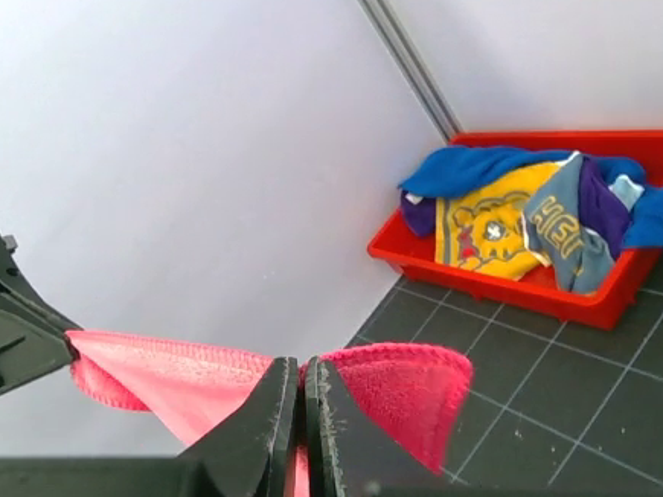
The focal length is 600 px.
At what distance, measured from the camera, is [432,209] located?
3.436ft

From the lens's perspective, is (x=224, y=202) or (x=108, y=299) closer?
(x=108, y=299)

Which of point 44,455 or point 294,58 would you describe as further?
point 294,58

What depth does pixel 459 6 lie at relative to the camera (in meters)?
0.889

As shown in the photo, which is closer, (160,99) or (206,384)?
(206,384)

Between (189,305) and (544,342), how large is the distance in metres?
0.510

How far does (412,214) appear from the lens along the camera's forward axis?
104.2cm

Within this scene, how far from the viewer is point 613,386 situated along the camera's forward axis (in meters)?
0.688

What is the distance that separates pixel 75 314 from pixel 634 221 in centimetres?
73.2

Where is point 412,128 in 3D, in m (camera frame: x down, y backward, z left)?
(-0.209, -1.076, -0.141)

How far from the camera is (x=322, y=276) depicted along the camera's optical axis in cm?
102.2

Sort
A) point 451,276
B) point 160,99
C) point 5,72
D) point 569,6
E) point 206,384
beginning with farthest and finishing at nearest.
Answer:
point 451,276 > point 160,99 > point 569,6 > point 5,72 > point 206,384

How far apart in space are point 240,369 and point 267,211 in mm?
779

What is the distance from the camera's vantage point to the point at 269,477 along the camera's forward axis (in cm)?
7.0

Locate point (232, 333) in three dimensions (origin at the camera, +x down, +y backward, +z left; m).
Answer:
(0.136, -0.945, 0.159)

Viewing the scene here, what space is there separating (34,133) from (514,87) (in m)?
0.688

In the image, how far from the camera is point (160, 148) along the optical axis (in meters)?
0.837

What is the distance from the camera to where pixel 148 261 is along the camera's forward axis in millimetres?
852

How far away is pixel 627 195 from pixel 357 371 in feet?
2.337

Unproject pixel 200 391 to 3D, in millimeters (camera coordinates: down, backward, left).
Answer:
(45, -184, 41)

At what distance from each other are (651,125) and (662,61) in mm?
105

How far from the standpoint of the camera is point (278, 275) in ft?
3.196

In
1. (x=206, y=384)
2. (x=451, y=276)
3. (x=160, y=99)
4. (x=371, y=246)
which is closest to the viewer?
(x=206, y=384)
